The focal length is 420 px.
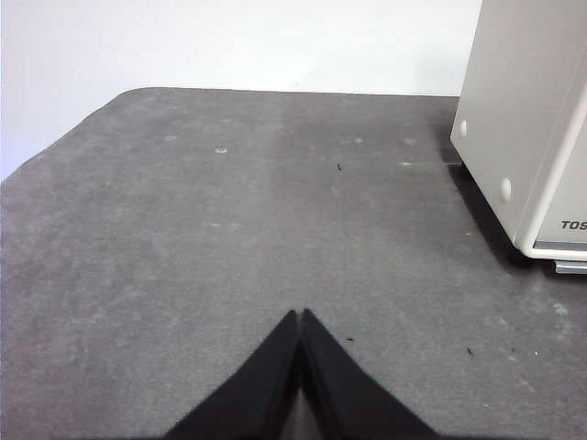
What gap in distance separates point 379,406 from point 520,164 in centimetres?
28.0

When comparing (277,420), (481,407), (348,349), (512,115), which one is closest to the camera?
(277,420)

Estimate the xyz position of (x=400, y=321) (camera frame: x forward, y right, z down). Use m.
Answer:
(0.279, 0.067, 0.067)

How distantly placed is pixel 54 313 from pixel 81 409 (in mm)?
83

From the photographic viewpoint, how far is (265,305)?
28.9 cm

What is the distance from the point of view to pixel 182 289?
0.300 m

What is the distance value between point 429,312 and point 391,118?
1.262ft

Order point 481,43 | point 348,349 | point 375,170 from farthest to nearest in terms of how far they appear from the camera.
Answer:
point 375,170 > point 481,43 > point 348,349

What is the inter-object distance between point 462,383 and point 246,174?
11.72 inches

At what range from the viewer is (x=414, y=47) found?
66.2 centimetres

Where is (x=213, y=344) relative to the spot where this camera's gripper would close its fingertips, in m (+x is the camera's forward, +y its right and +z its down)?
(0.137, -0.055, 0.048)

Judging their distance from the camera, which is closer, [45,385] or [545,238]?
[45,385]

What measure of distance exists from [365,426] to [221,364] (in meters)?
0.198

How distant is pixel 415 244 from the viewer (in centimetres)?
35.1

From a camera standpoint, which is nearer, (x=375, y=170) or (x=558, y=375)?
(x=558, y=375)

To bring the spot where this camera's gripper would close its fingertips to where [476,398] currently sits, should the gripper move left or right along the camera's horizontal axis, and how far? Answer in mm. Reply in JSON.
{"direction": "right", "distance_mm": 97}

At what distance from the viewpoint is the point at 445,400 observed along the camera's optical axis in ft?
0.761

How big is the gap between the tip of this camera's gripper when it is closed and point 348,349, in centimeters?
14.8

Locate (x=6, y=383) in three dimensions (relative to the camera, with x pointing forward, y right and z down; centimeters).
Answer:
(23.4, -16.5, 9.2)

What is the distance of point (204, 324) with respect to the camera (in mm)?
274

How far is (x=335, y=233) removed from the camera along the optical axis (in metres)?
0.363

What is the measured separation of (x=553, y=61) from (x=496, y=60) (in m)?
0.095

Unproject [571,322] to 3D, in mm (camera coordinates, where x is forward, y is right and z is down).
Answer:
(282, 183, 69)

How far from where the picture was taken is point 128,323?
274 millimetres

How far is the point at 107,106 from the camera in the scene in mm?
627

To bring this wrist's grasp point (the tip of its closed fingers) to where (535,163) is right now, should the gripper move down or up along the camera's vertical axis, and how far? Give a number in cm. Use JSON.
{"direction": "up", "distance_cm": 6.8}

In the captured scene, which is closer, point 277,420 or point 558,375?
point 277,420
